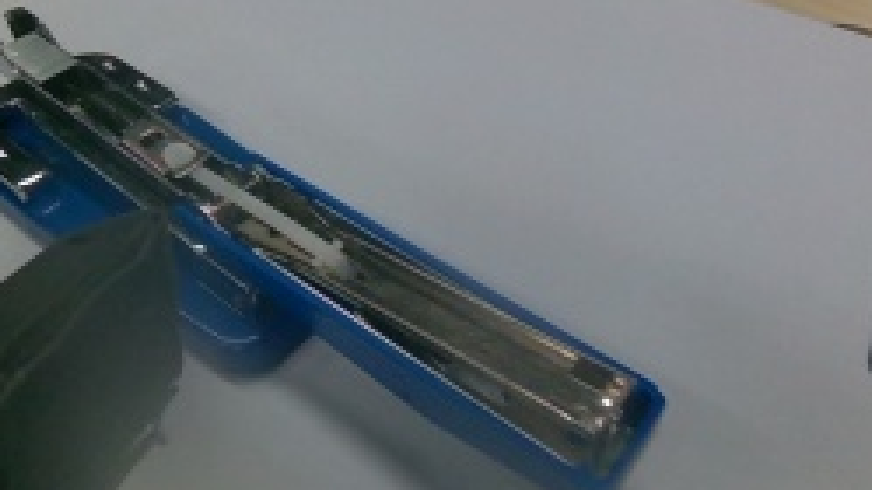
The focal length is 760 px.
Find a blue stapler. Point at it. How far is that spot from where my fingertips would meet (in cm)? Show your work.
Where the fingertips would meet: pixel (514, 232), depth ≈ 11.2 cm
Blue stapler: pixel (82, 145), depth ≈ 20.2 cm
Forward = object depth − fingertip depth = 20.2 − 11.2 = 9.0 cm
Right of the fingertips ≈ -10.8 cm
Down from the fingertips ≈ -1.8 cm
Distance = √(forward² + right² + down²) = √(9.0² + (-10.8)² + (-1.8)²) = 14.2 cm
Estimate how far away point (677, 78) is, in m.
0.262
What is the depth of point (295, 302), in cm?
16.2
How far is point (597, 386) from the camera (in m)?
0.133
